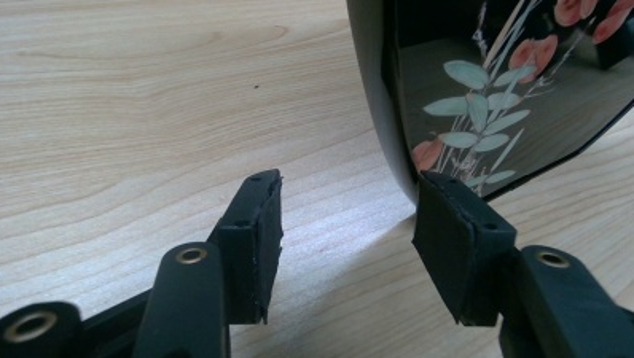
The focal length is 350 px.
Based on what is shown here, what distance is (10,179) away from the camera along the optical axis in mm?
127

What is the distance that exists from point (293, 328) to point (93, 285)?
6.5cm

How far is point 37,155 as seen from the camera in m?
0.134

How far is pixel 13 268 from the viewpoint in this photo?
0.108 m

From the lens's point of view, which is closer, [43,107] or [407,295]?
[407,295]

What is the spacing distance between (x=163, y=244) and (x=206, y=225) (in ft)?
0.052

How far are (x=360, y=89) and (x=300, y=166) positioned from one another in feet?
0.216

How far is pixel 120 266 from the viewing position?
114 millimetres

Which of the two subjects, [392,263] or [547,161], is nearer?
[392,263]

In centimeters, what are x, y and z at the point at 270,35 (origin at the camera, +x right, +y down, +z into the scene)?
(-2.8, -8.7, 20.9)

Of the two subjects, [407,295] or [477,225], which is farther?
[407,295]

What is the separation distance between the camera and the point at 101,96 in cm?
15.8

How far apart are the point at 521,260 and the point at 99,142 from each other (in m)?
0.154

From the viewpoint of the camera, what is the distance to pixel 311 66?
0.644ft

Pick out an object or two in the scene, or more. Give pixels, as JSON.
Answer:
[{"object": "tray", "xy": [486, 89]}]

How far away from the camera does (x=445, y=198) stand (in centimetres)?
8.3

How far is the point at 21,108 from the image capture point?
0.147 meters

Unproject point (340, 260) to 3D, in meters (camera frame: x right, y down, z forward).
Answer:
(0.008, 0.030, 0.127)
